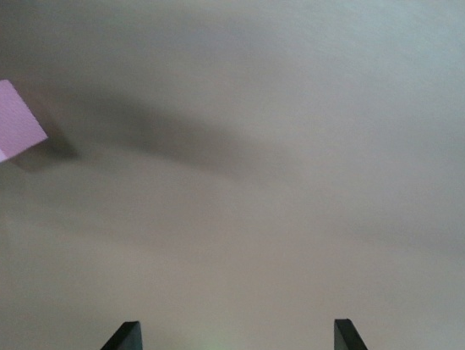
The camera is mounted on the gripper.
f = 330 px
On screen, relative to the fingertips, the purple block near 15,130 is higher.
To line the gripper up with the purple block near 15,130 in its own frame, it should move 0.206 meters to the left and 0.110 meters up.
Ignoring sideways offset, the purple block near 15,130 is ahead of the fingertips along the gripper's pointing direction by 0.140 meters.
